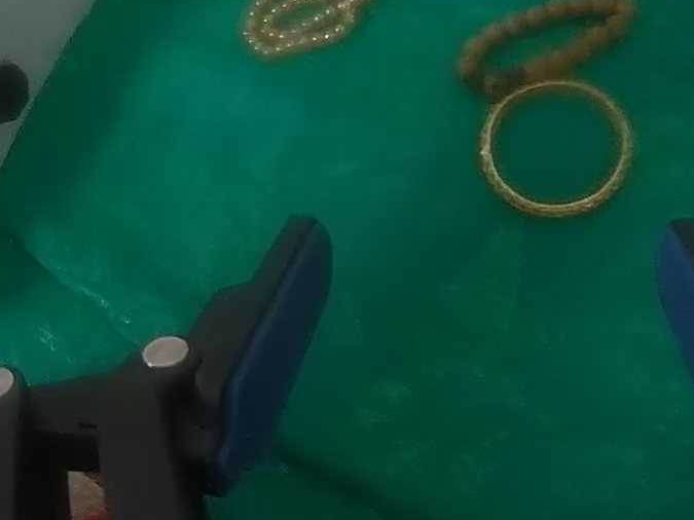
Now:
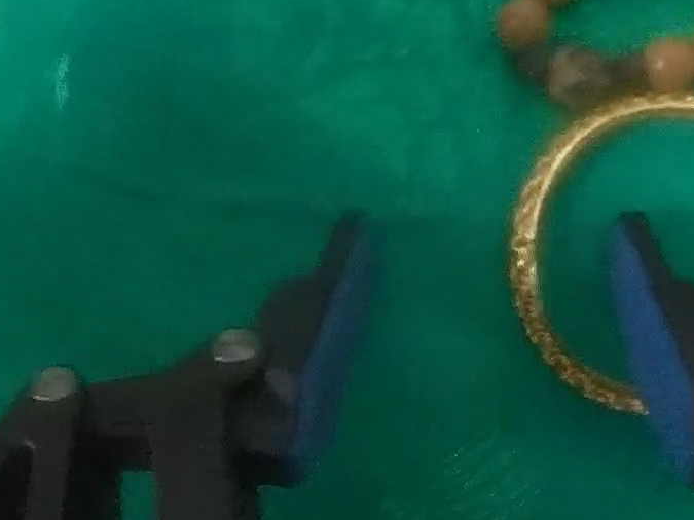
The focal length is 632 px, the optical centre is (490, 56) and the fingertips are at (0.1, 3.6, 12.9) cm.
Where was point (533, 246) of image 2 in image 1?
[489, 157]
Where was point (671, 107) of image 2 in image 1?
[540, 86]
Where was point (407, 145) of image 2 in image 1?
[427, 129]
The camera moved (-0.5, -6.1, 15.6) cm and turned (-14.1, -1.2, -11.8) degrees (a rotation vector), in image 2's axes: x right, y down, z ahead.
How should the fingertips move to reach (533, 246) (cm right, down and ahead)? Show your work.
In image 1: (489, 157)
Lens distortion: small
Without the rotation = (489, 157) rotated by (14.1, 1.2, 11.8) degrees = (498, 1)
Disparity in y = 1 − 246 = -245 px
Pixels from centre = 1 − 56 = -55 px
Depth = (focal length × move down − pixels from centre × move ahead) / disparity = (632 × (-6.1) − (-55) × 15.6) / (-245) = (-3855.2 − (-858)) / (-245) = -2997.2 / (-245) = 12.2 cm
Right of the camera = (x − centre x) × depth / focal length = (533 − 490) × 12.2 / 632 = 0.8 cm
Down from the camera = (y − centre y) × depth / focal length = (246 − 56) × 12.2 / 632 = 3.7 cm
Offset = (right, down, depth) − fingertips = (0.8, 3.7, 12.2) − (0.1, 3.6, 12.9) = (0.7, 0.1, -0.7) cm
Between the fingers? yes
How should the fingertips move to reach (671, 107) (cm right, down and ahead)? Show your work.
In image 1: (540, 86)
Lens distortion: small
Without the rotation = (540, 86) rotated by (14.1, 1.2, 11.8) degrees = (563, -59)
Disparity in y = -59 − 107 = -166 px
Pixels from centre = -59 − 56 = -115 px
Depth = (focal length × move down − pixels from centre × move ahead) / disparity = (632 × (-6.1) − (-115) × 15.6) / (-166) = (-3855.2 − (-1794)) / (-166) = -2061.2 / (-166) = 12.4 cm
Right of the camera = (x − centre x) × depth / focal length = (671 − 490) × 12.4 / 632 = 3.6 cm
Down from the camera = (y − centre y) × depth / focal length = (107 − 56) × 12.4 / 632 = 1.0 cm
Offset = (right, down, depth) − fingertips = (3.6, 1.0, 12.4) − (0.1, 3.6, 12.9) = (3.5, -2.6, -0.5) cm
Between the fingers? no
